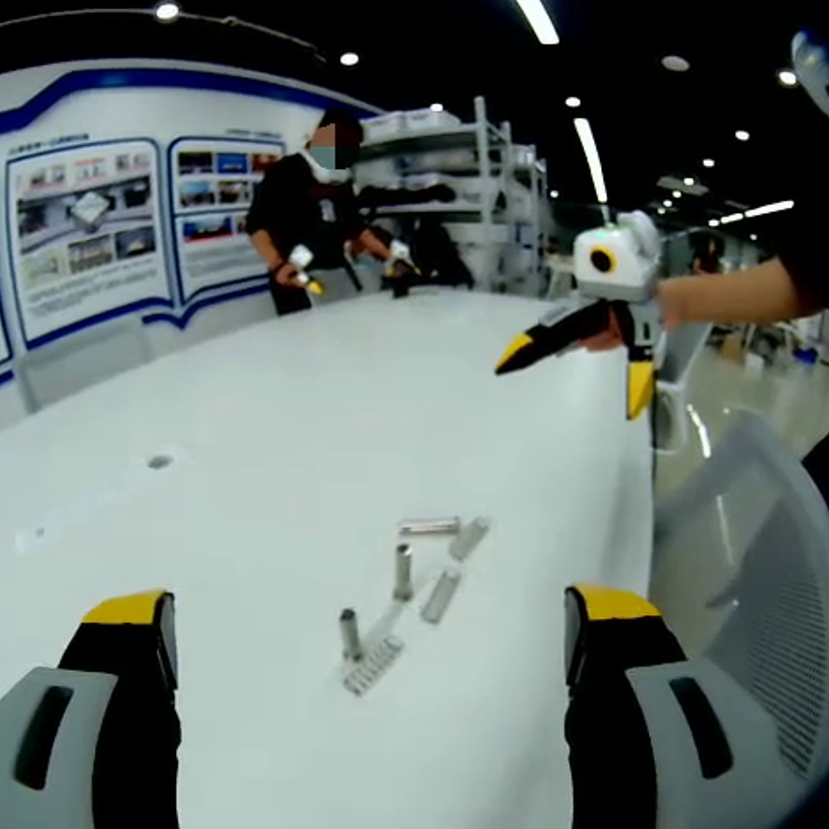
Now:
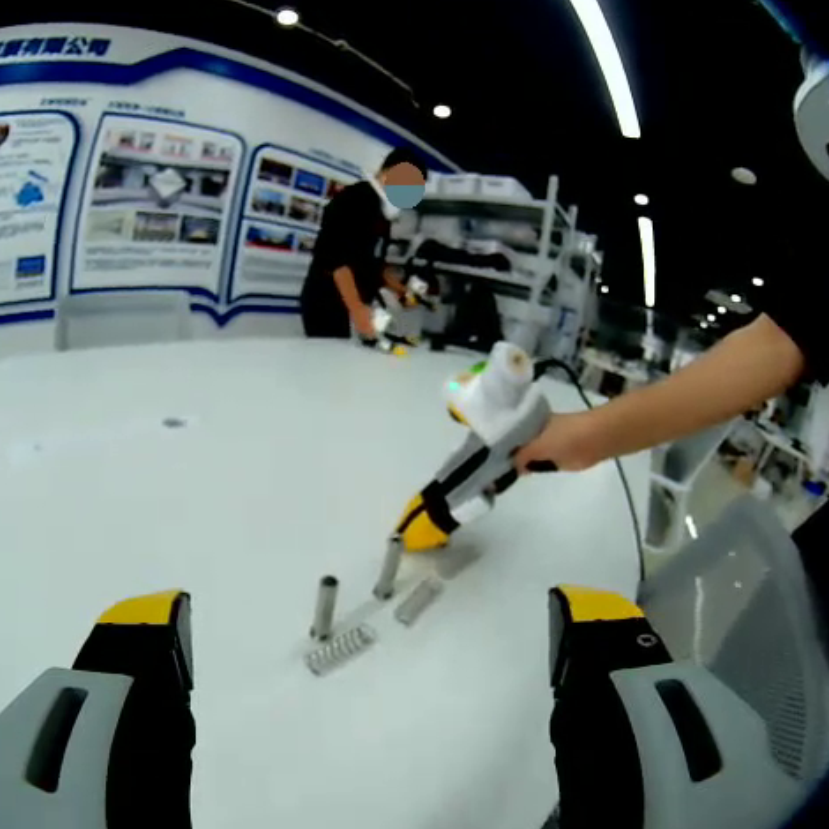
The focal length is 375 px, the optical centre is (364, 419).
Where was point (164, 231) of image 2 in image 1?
[101, 255]
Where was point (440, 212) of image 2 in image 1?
[370, 157]
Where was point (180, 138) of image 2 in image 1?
[91, 160]
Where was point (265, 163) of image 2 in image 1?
[183, 157]
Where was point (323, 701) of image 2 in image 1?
[371, 718]
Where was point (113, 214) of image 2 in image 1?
[45, 255]
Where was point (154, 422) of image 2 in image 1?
[140, 467]
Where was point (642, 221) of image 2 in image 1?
[579, 122]
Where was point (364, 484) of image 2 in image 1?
[359, 476]
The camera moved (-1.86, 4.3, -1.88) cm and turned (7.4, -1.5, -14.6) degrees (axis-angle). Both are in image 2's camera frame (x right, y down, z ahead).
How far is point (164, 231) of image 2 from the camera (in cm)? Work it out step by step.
Match in image 1: (101, 255)
Lens distortion: too large to triangulate
Depth by eye ≈ 171.8 cm
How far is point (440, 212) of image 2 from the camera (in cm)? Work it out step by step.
Match in image 1: (370, 157)
Lens distortion: too large to triangulate
Depth by eye ≈ 288.8 cm
